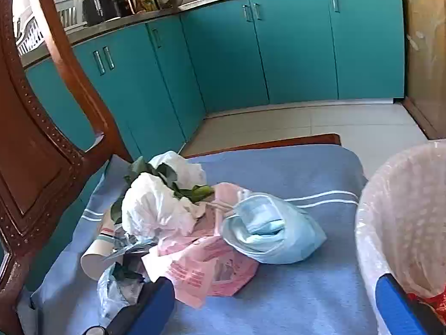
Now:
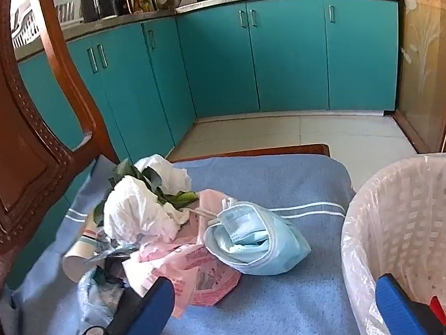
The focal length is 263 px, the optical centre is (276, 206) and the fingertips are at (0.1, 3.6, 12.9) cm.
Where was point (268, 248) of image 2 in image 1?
[284, 237]
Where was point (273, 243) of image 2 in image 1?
[288, 232]
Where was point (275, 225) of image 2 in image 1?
[290, 215]
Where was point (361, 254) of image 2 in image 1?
[375, 240]
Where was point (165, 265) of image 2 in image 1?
[184, 257]
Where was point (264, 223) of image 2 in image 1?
[279, 213]
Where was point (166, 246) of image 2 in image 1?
[184, 239]
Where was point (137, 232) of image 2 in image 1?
[155, 227]
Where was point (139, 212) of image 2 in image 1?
[156, 207]
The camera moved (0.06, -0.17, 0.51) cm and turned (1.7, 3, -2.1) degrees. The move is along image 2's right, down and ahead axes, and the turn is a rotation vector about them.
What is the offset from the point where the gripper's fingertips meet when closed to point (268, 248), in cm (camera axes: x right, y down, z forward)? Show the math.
In image 1: (284, 237)
Lens distortion: small
With the camera's turn undone = (284, 237) rotated by (-1.7, -3, 2.1) degrees = (269, 245)
Parallax in y = 245 - 248 = -3 px, too small to triangulate
Depth by eye ≈ 21.5 cm
Right of the camera = (x - centre x) * depth / focal length = (268 - 276) * 21.5 / 263 = -0.7 cm
Down from the camera = (y - centre y) * depth / focal length = (248 - 206) * 21.5 / 263 = 3.4 cm
From the fingertips = (right, down, depth) - fingertips = (-0.7, 3.4, 21.5) - (0.1, 3.6, 12.9) = (-0.8, -0.2, 8.6) cm
Between the fingers? no
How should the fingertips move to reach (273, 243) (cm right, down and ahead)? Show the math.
In image 1: (288, 232)
Lens distortion: small
With the camera's turn undone = (288, 232) rotated by (-1.7, -3, 2.1) degrees = (273, 240)
Parallax in y = 240 - 243 = -3 px, too small to triangulate
Depth by eye ≈ 20.1 cm
Right of the camera = (x - centre x) * depth / focal length = (273 - 276) * 20.1 / 263 = -0.2 cm
Down from the camera = (y - centre y) * depth / focal length = (243 - 206) * 20.1 / 263 = 2.8 cm
From the fingertips = (right, down, depth) - fingertips = (-0.2, 2.8, 20.1) - (0.1, 3.6, 12.9) = (-0.3, -0.8, 7.2) cm
Between the fingers? no
